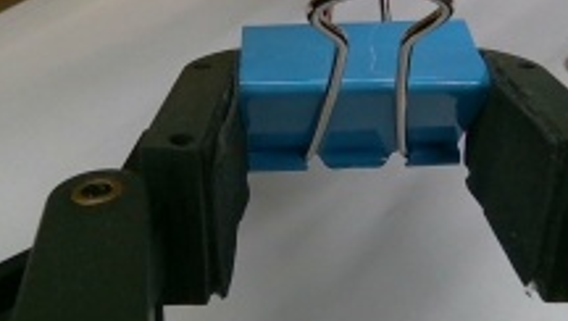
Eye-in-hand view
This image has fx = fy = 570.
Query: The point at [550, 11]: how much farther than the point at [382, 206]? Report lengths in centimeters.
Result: Around 2.5 cm, I think.
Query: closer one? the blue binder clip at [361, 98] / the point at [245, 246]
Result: Going with the blue binder clip at [361, 98].
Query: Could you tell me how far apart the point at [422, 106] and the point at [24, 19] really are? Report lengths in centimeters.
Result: ~14.8 cm
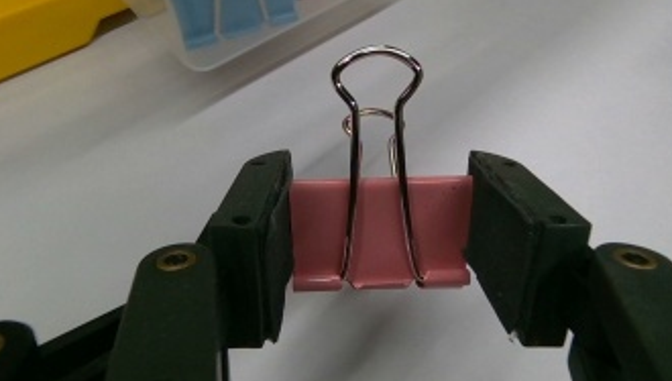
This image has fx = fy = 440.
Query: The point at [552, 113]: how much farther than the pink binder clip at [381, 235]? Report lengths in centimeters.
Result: Around 8.2 cm, I think.
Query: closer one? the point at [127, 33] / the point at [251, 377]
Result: Going with the point at [251, 377].
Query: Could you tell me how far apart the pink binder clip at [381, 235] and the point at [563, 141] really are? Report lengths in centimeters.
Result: ~11.1 cm
